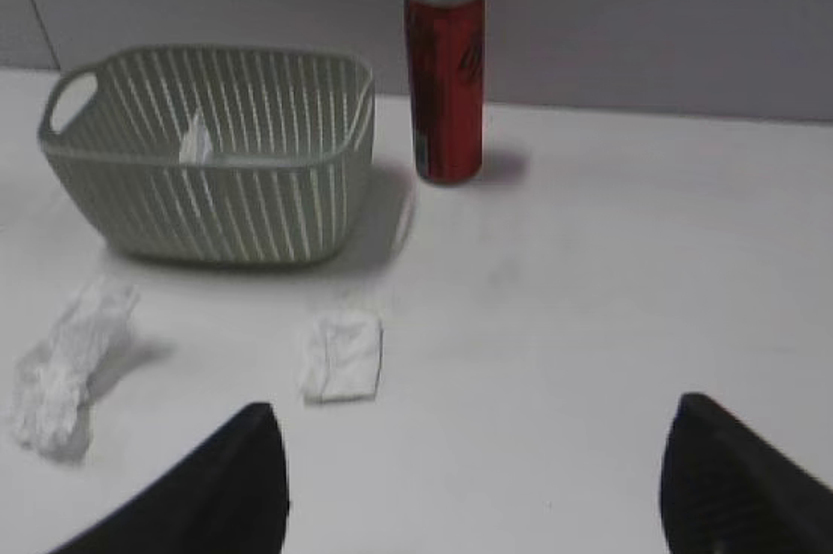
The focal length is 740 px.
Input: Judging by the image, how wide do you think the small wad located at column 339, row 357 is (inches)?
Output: approx. 1.9 in
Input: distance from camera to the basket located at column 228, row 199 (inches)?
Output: approx. 18.3 in
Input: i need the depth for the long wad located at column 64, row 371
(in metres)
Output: approx. 0.431 m
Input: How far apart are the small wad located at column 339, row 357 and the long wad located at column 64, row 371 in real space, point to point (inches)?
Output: approx. 6.1 in
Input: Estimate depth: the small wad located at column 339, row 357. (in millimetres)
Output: approx. 459 mm
